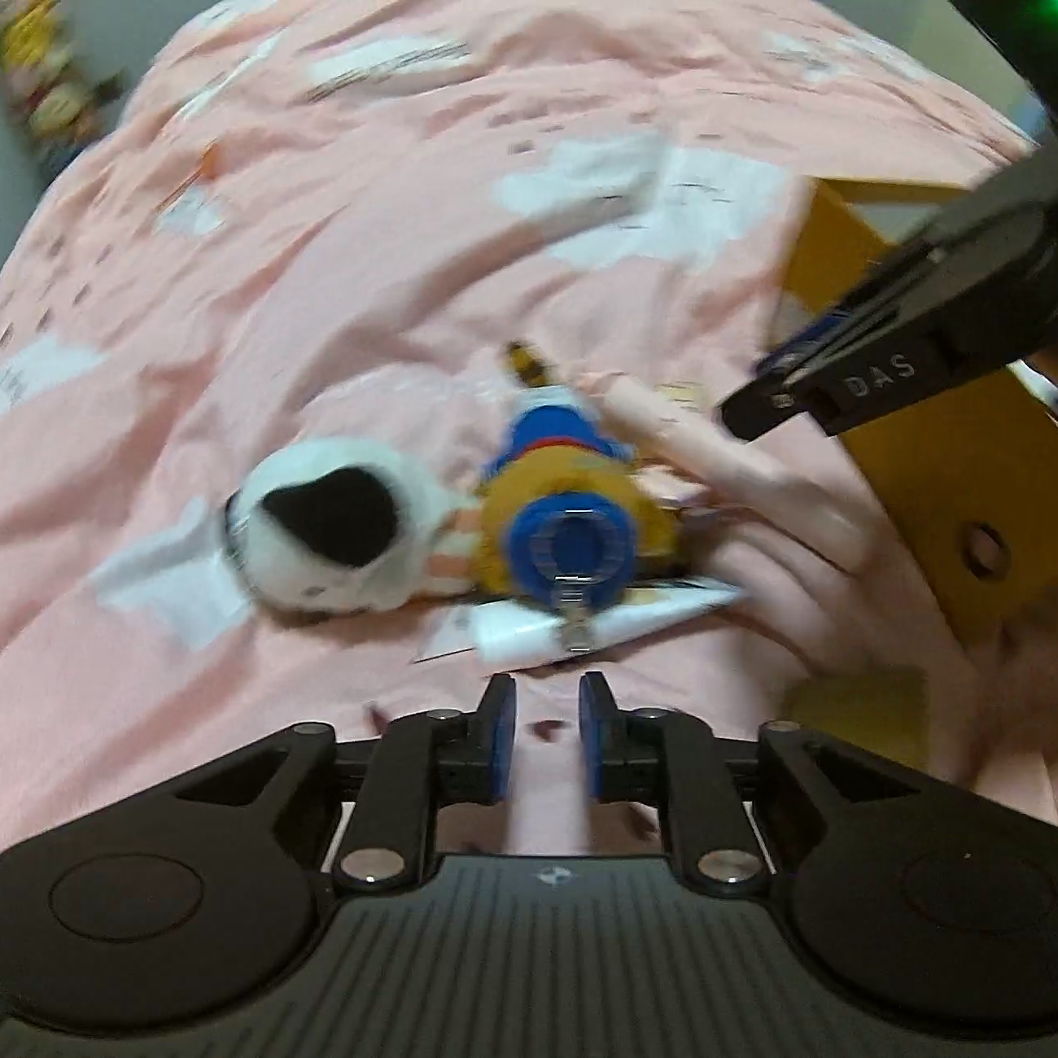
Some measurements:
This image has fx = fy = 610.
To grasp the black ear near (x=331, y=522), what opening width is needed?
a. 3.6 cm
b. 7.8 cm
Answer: a
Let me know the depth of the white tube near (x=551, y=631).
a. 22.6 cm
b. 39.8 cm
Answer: a
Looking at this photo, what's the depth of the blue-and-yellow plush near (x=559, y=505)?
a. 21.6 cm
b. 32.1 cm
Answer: a
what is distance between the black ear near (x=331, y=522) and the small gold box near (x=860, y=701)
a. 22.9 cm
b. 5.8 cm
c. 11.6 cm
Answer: a
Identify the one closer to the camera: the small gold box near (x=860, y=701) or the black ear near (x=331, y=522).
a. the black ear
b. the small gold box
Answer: a
